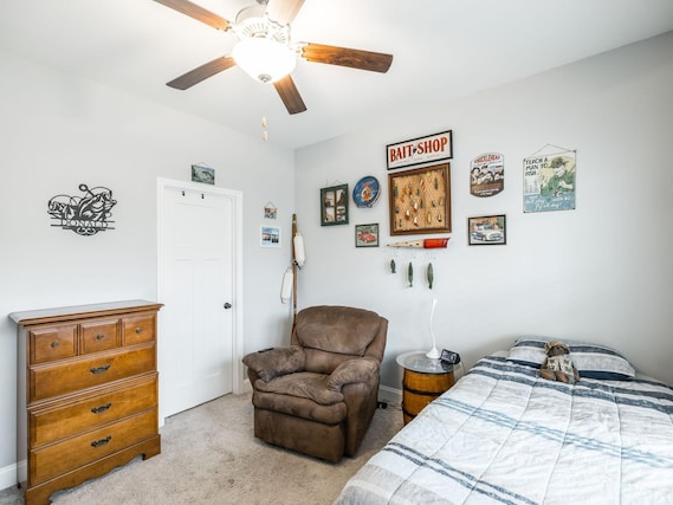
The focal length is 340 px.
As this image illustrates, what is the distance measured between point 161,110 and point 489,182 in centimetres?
285

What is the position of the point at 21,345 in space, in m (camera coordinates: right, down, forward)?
(-1.96, 0.58, 2.17)

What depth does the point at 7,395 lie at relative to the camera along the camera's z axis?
87.4 inches

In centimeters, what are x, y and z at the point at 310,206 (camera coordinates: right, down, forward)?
(-30, -54, 400)

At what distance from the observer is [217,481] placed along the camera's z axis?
7.09 feet

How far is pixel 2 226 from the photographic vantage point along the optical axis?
2.20m

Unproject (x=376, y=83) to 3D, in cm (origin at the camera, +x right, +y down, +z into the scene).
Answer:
(31, -131, 261)

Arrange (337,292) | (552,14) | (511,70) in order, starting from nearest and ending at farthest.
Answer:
(552,14), (511,70), (337,292)

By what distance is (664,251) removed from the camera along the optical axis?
6.79 ft

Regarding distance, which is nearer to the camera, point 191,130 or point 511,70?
point 511,70

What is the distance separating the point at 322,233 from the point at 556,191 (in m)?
2.30

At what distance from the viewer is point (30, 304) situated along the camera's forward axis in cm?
229

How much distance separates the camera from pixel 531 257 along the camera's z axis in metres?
2.54

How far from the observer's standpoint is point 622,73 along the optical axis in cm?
220

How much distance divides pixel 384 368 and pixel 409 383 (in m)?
0.86

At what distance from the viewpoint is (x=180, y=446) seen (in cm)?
259

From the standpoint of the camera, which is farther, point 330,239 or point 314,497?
point 330,239

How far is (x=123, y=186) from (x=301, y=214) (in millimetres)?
1858

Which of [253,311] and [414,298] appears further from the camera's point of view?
[253,311]

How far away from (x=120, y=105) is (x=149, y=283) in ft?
4.72

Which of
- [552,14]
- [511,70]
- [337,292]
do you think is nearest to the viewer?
[552,14]

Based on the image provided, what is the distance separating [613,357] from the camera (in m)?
2.00

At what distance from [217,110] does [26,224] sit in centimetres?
167
